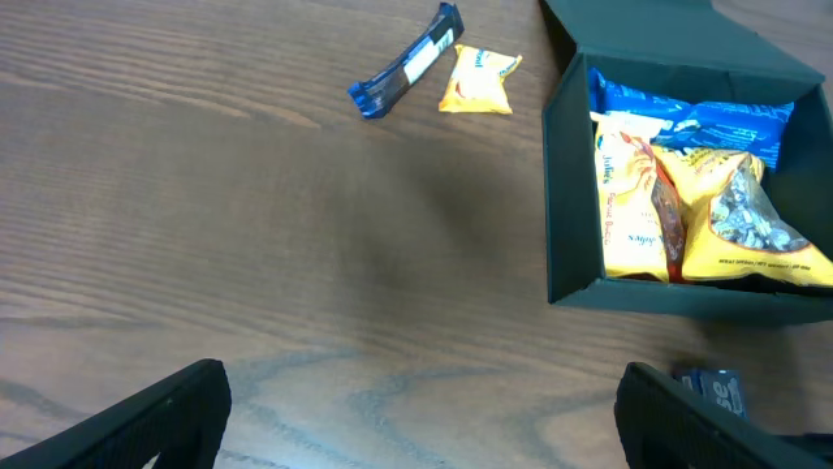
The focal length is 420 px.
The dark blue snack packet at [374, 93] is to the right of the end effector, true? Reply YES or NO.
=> NO
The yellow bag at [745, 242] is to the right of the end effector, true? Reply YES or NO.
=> YES
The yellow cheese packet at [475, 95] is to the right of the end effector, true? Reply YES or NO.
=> YES
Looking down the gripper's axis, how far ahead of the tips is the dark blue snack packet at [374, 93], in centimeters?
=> approx. 29.9 cm
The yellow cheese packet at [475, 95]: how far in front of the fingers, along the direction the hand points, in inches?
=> approx. 12.2 in
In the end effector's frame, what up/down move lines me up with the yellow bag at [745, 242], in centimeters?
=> 6.5 cm down
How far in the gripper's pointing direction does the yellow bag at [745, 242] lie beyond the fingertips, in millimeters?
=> approx. 197 mm
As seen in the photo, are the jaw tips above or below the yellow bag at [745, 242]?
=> below
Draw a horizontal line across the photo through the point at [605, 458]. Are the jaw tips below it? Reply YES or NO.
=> NO
